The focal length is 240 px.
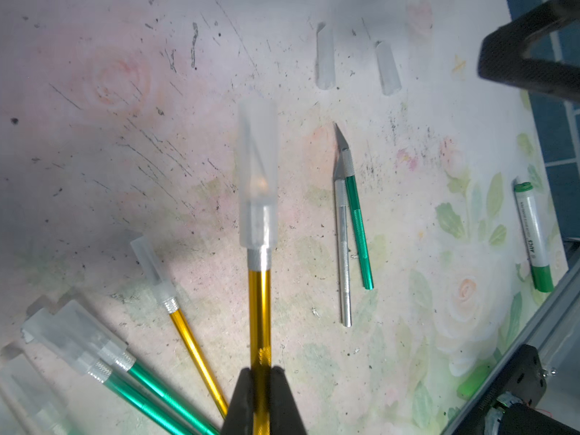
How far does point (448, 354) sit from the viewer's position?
272 millimetres

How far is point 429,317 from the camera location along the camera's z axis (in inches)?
10.19

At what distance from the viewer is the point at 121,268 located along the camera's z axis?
0.133 m

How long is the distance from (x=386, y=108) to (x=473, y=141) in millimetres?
127

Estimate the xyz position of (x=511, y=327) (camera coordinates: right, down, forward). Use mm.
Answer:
(268, 127, 326)

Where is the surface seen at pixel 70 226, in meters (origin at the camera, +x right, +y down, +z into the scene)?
(-0.122, 0.004, 0.122)

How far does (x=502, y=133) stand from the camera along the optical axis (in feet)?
1.040

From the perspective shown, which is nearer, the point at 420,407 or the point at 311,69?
the point at 311,69

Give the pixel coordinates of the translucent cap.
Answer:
[257, 176]

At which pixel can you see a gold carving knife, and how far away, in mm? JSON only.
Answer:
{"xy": [259, 312], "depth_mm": 88}

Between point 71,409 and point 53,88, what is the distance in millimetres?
166

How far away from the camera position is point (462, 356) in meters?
0.283

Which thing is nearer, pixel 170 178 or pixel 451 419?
pixel 170 178

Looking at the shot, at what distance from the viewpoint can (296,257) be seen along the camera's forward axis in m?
0.188

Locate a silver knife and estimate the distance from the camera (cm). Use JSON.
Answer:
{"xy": [344, 256], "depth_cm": 20.4}

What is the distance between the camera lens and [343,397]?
20.8 cm

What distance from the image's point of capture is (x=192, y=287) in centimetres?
15.2

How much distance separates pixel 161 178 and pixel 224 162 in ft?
0.137

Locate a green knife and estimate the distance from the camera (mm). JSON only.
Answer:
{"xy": [358, 222], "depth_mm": 211}

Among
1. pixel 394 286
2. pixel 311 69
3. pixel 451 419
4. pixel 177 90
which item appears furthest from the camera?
pixel 451 419

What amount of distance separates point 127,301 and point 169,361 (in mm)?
45
